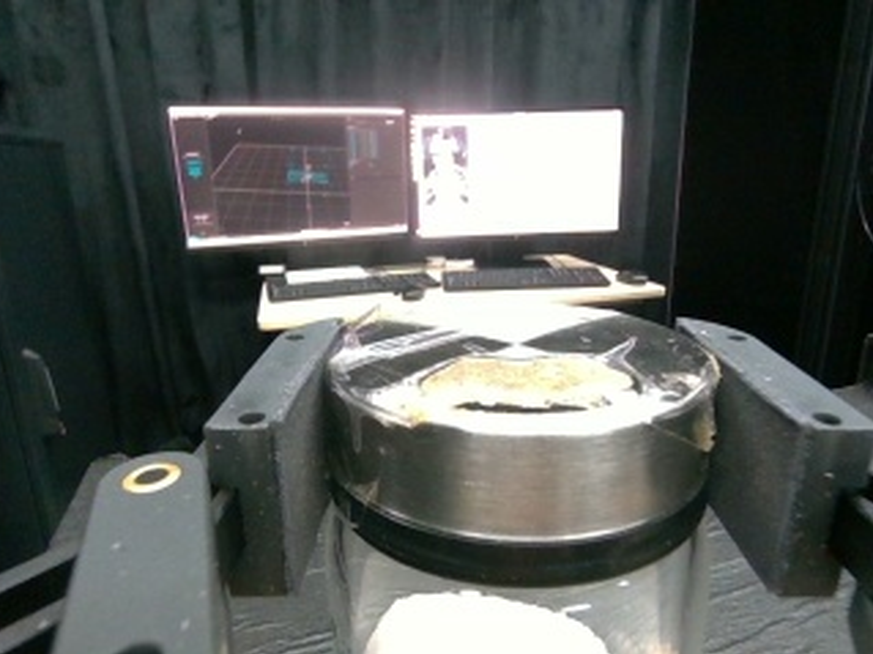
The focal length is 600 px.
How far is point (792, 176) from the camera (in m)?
1.154
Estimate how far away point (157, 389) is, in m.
1.827
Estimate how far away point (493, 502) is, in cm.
6.9
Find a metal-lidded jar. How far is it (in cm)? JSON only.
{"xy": [518, 447], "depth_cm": 6.8}
